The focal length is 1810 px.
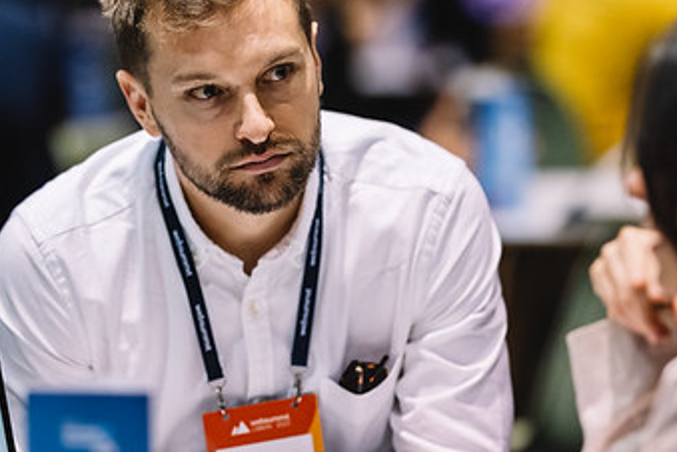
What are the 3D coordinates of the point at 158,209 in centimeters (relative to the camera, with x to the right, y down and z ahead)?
(-26, -2, 261)

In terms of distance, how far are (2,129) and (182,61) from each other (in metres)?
2.85

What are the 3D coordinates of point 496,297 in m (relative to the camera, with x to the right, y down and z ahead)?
(0.23, 0.10, 2.66)

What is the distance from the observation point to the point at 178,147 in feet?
8.32

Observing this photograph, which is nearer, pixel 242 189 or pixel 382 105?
pixel 242 189

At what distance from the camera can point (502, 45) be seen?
7310mm

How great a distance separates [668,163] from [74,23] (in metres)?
7.01

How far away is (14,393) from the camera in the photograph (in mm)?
2606

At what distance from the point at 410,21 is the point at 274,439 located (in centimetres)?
595

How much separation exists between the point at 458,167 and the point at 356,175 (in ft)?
0.50

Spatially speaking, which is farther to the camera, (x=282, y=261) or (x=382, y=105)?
(x=382, y=105)

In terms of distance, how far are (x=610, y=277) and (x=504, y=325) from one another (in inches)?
26.3

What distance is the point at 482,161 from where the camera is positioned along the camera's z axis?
4.73 metres

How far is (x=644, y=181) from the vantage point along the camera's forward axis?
1.65 m

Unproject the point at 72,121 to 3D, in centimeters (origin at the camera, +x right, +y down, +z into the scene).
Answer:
(-104, -41, 708)

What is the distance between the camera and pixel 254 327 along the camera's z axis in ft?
8.31

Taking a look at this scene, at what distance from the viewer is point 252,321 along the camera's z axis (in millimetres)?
2534

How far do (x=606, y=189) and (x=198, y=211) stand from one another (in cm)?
258

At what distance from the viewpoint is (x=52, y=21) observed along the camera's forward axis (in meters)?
5.97

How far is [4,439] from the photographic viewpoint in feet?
7.51
